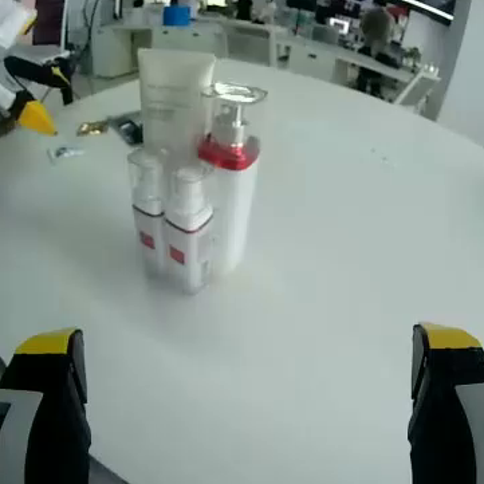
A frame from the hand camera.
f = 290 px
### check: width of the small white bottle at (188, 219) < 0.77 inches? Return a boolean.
false

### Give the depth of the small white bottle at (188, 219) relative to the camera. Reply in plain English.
Along the camera's viewing axis, the small white bottle at (188, 219) is 7.3 inches out.

